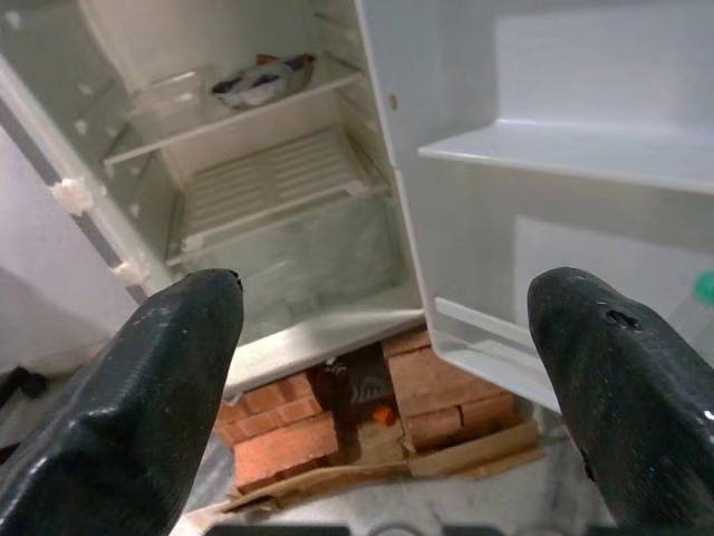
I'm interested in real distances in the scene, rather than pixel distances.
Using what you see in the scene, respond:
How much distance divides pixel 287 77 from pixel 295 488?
0.695 m

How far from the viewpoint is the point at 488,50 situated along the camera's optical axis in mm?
414

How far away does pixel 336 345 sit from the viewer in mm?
790

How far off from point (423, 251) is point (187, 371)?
0.478 metres

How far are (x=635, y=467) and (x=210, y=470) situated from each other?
0.999m

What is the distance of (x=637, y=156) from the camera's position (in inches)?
13.91

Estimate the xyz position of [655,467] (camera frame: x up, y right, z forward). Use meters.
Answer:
(-0.028, 0.041, 0.063)

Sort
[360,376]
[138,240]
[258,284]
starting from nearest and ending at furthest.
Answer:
[138,240]
[258,284]
[360,376]

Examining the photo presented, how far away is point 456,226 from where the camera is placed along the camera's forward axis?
525mm

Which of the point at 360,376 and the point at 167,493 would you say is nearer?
the point at 167,493

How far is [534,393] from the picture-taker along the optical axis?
56.8cm

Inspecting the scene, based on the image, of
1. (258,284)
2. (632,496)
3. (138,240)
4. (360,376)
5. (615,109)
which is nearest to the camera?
(632,496)

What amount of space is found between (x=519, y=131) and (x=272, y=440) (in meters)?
0.716

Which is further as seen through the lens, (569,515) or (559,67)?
(569,515)

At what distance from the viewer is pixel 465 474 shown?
810mm

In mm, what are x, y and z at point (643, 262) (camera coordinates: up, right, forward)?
(5, 267, 426)

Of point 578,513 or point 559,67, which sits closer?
point 559,67

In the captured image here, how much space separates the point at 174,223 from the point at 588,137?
0.634 m

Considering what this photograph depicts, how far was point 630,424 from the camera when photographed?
6.7cm

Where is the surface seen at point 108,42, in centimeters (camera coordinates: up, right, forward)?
(36.5, -41.0, 72.2)

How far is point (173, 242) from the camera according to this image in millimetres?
719

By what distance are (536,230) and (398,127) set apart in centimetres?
19.1

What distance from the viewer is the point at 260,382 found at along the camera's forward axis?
78.8cm
